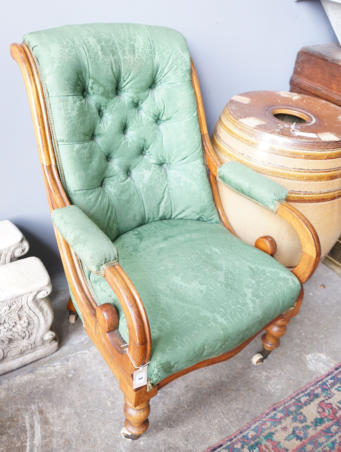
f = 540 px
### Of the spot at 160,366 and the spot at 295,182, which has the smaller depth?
spot at 160,366

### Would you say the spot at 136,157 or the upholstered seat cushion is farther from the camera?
spot at 136,157

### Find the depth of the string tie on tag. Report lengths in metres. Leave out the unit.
1.20

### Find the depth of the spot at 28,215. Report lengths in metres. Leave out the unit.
1.76

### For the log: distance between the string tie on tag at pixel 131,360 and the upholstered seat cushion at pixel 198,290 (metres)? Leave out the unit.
0.25

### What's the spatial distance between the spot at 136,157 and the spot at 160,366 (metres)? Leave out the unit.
0.62

